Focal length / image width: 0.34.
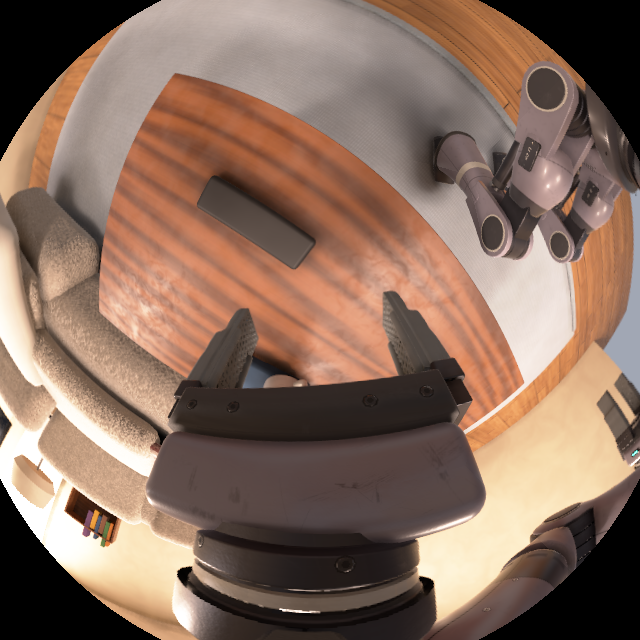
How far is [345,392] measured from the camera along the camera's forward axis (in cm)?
6.3

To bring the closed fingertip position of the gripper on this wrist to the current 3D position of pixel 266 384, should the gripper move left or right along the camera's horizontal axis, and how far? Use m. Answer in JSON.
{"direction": "left", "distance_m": 0.105}

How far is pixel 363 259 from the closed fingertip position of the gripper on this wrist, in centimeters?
21.2

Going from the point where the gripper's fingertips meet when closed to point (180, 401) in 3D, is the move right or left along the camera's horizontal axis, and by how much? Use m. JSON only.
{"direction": "left", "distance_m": 0.050}

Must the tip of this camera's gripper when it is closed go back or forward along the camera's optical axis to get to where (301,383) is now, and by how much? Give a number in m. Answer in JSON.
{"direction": "forward", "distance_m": 0.233}

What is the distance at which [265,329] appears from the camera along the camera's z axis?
0.402 m

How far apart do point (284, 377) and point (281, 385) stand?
0.074 feet

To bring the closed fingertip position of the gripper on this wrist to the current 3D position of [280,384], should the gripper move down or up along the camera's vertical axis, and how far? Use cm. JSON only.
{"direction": "down", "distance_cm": 12.6}

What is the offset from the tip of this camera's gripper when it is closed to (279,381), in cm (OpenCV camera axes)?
(-7.6, 12.2, 24.9)

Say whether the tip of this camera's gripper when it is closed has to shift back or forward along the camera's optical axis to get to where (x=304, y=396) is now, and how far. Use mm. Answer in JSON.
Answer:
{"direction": "back", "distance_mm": 90}

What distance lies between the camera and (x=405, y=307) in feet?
0.396

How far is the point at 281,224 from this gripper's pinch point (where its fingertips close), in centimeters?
19.6

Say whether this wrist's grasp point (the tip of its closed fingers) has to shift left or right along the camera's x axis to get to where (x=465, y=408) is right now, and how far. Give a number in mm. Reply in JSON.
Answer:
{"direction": "right", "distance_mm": 56}

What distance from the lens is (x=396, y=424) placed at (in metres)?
0.050

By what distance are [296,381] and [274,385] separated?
0.158 feet

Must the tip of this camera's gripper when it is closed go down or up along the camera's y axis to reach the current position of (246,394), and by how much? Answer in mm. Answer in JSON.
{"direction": "down", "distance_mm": 28}

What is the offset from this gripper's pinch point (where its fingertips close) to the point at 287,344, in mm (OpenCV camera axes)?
(-62, 51, 266)

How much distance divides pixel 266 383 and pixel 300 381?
76 mm

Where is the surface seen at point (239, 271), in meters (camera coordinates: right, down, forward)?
(-0.136, -0.082, 0.341)

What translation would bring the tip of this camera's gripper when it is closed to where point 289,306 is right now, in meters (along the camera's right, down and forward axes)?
(-0.051, -0.021, 0.222)
